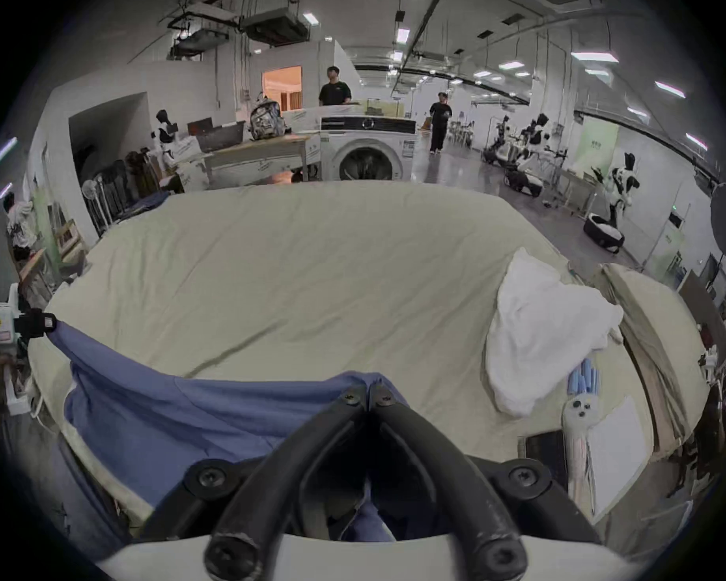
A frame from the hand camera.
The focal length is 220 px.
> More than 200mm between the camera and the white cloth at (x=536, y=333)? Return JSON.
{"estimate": true}
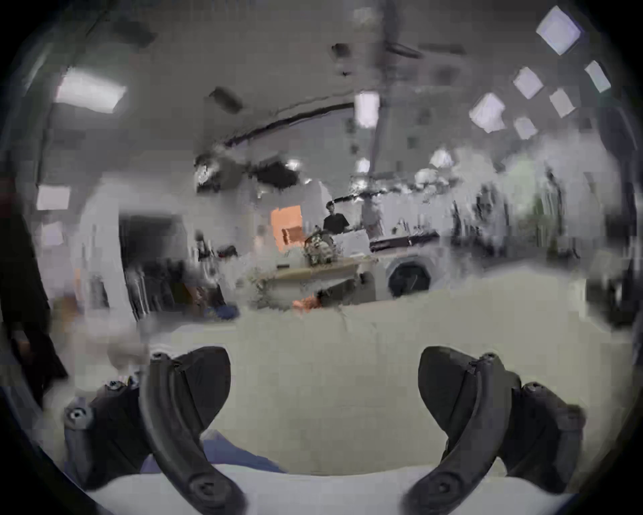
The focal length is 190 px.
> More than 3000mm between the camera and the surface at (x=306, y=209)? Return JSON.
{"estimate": true}
